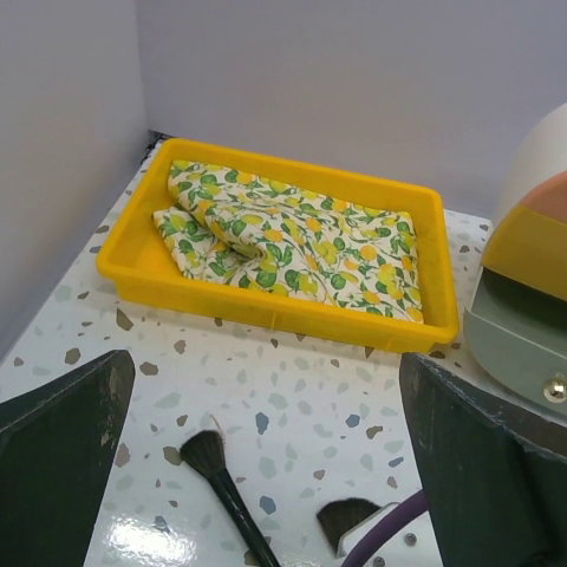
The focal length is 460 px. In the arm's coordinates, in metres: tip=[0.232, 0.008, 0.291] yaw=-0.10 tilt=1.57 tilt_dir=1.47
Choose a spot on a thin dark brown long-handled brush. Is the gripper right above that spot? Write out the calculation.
Thin dark brown long-handled brush: at (203, 454)
Going straight down, the gripper lands at: (231, 558)
Offset right in the picture ≈ -0.031 m
Offset up in the picture ≈ 0.076 m
Picture right, in the arm's axes = (cos(yaw), sin(yaw)) = (cos(-0.10), sin(-0.10)) = (0.995, -0.100)
Picture up, in the arm's axes = (-sin(yaw), cos(yaw)) = (0.100, 0.995)
Move = offset right × picture right + offset up × picture up = -0.031 × (0.995, -0.100) + 0.076 × (0.100, 0.995) = (-0.023, 0.079) m
Target = tip + move = (0.232, 0.008) + (-0.023, 0.079) = (0.209, 0.087) m
Distance to move = √((-0.023)² + 0.079²) = 0.082 m
Lined up (within 0.02 m)? 0.082 ≥ 0.02, so no
